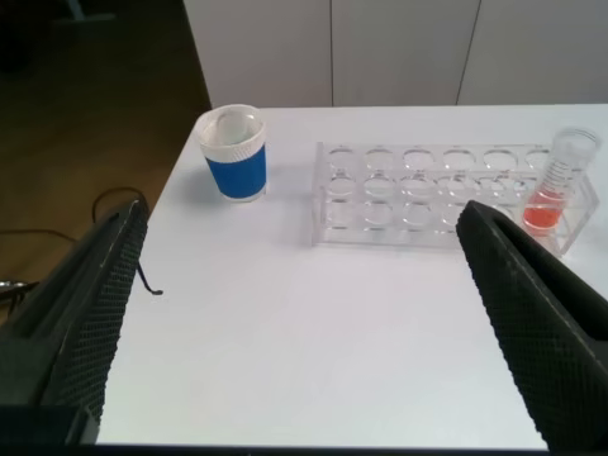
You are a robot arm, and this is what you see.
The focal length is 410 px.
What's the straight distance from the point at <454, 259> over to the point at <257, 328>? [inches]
~8.0 in

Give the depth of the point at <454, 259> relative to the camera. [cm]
~41.4 cm

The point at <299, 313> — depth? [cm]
~38.6 cm

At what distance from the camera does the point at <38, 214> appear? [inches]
~62.2 in

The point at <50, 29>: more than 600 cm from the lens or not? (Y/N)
N

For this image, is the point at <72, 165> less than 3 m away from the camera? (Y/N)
Y

